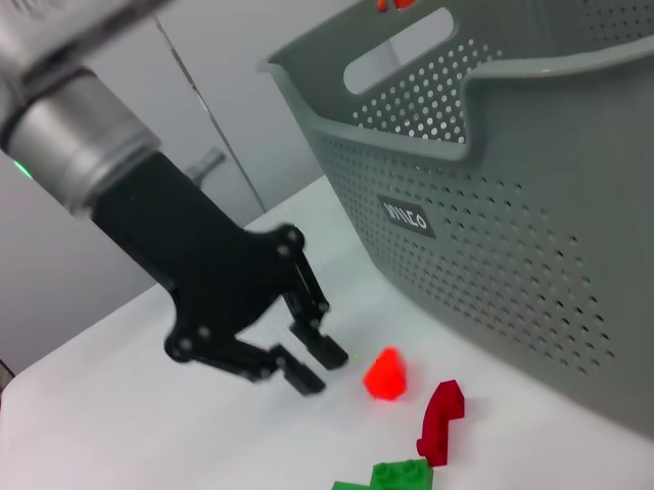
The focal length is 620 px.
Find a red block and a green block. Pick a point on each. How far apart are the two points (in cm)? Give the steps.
Red block: pixel (384, 382), depth: about 38.5 cm
Green block: pixel (414, 474), depth: about 32.7 cm
Offset across the image: about 3.7 cm
Depth offset = 38.5 - 32.7 = 5.8 cm
Distance = sqrt(offset across the image^2 + depth offset^2) = sqrt(3.7^2 + 5.8^2) = 6.9 cm
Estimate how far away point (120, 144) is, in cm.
32.0
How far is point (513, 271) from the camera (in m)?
0.291
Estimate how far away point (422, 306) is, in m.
0.442
